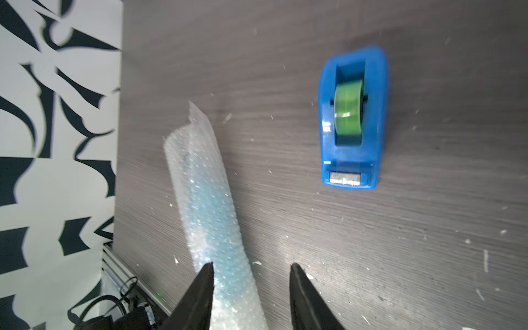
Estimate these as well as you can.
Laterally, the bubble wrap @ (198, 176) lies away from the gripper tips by 8 cm left.
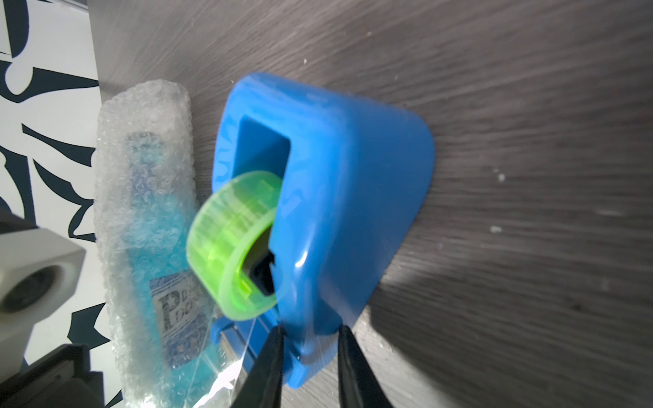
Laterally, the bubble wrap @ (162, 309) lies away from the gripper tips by 12 cm left.
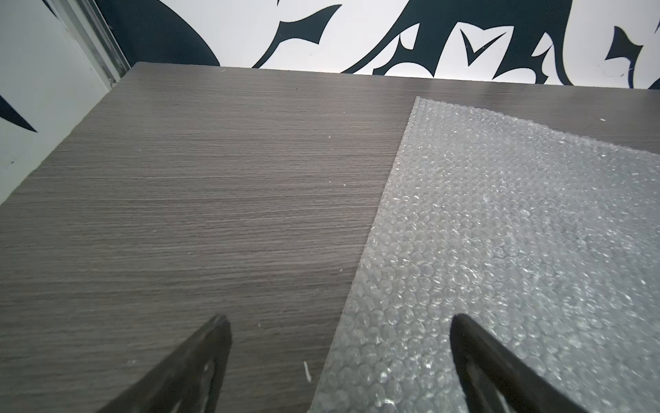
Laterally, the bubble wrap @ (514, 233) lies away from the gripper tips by 16 cm right.
